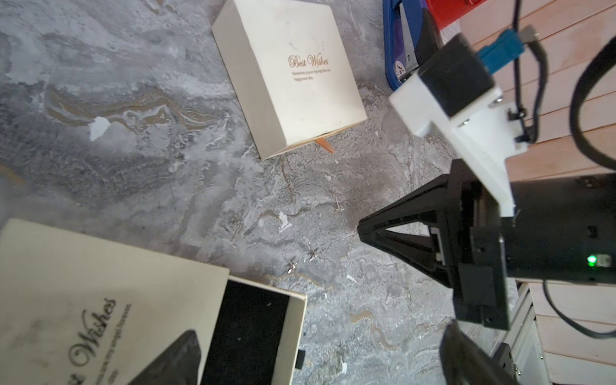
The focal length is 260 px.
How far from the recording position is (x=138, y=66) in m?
0.15

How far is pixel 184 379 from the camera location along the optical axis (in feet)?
0.28

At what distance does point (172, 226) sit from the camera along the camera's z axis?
0.490ft

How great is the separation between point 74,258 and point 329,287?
0.16m

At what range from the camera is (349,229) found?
0.23 metres

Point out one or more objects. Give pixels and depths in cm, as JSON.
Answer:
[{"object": "drawer-style jewelry box", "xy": [76, 294], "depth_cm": 9.6}]

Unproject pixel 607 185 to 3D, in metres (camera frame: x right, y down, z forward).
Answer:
(0.159, -0.004, 0.130)

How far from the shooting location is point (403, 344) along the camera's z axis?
257mm

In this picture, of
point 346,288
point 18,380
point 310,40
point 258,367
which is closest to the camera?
point 18,380

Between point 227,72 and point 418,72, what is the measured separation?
0.13 metres

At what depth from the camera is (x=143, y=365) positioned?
10.4cm

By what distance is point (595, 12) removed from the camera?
42.9 cm

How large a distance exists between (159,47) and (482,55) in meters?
0.18

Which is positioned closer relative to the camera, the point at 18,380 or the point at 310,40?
the point at 18,380

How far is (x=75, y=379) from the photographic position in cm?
9.2

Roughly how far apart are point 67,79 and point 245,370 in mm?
170

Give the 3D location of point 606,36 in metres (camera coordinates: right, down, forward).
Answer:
(0.517, -0.254, 0.423)

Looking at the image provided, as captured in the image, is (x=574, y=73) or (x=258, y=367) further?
(x=574, y=73)
